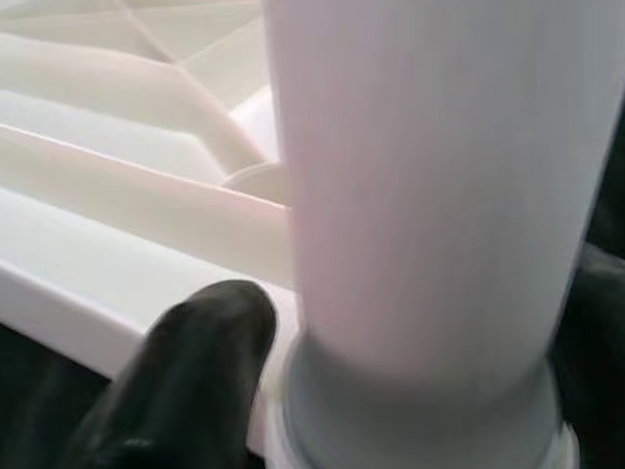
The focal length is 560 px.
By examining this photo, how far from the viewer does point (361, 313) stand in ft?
0.207

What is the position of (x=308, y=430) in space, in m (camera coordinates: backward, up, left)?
(-0.077, -0.027, 0.000)

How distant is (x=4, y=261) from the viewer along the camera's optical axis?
0.153m

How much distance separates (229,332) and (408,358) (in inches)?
0.95

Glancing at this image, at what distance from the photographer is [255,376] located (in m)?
0.075

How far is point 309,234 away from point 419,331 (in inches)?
0.66

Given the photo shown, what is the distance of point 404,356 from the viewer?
63 mm

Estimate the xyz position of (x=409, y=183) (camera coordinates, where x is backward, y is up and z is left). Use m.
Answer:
(-0.054, 0.005, -0.010)

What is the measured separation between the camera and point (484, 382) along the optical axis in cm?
6.4

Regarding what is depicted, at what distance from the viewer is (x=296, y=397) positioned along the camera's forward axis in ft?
0.263

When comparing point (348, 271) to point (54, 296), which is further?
point (54, 296)

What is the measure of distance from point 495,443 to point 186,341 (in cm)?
4.1

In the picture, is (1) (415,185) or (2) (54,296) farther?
(2) (54,296)

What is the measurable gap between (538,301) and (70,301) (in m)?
0.118

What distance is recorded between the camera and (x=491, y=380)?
0.064 metres

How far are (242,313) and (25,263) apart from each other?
10.0 cm

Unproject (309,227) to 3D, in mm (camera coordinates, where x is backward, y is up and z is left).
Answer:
(-65, 1, 0)

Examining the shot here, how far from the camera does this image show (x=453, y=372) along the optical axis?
0.063 m

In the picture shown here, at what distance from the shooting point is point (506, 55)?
0.049 metres

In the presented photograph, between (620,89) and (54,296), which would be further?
(54,296)
